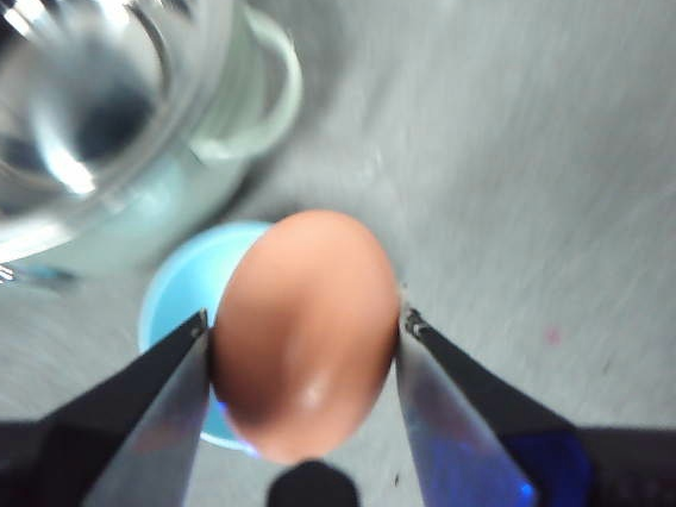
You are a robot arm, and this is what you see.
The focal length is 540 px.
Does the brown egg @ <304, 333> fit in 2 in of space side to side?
yes
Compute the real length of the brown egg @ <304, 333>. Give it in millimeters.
58
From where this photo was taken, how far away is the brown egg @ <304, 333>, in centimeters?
11.1
